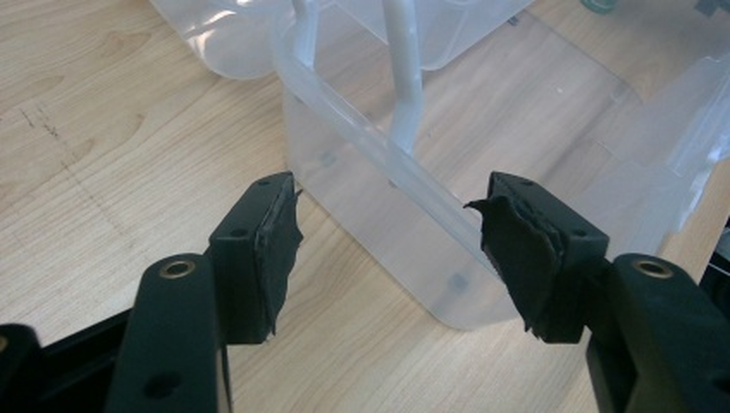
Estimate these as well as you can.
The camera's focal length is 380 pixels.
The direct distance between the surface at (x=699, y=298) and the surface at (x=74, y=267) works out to 25.5 centimetres.
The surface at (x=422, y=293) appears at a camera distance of 21.5 centimetres.
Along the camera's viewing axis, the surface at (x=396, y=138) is 14.8 centimetres out.
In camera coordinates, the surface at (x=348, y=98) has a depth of 28.5 centimetres.
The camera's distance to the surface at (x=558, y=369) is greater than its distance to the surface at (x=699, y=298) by 16.0 centimetres.
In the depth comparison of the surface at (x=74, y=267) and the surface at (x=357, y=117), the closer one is the surface at (x=357, y=117).
